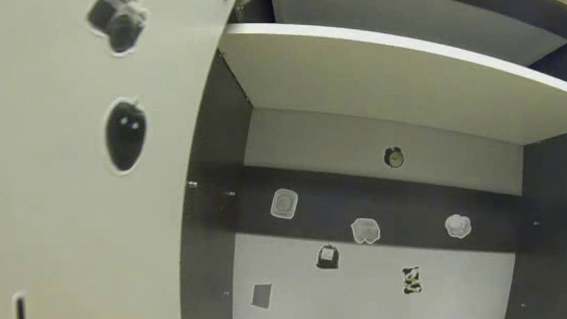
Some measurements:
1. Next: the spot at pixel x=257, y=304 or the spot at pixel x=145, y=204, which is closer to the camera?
the spot at pixel x=145, y=204
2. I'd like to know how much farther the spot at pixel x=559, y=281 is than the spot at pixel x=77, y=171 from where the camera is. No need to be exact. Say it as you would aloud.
twenty centimetres
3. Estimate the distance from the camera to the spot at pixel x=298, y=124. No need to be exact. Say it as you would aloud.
fifty-four centimetres
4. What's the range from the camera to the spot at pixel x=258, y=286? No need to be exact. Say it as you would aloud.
fifty-one centimetres
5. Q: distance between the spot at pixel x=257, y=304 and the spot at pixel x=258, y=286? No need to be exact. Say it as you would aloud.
four centimetres
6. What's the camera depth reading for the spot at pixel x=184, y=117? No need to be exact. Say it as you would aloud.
twenty-four centimetres
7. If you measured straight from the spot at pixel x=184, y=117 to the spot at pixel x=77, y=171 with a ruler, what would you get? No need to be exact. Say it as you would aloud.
twelve centimetres
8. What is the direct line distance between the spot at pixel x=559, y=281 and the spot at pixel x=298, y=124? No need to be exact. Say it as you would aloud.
fifty centimetres
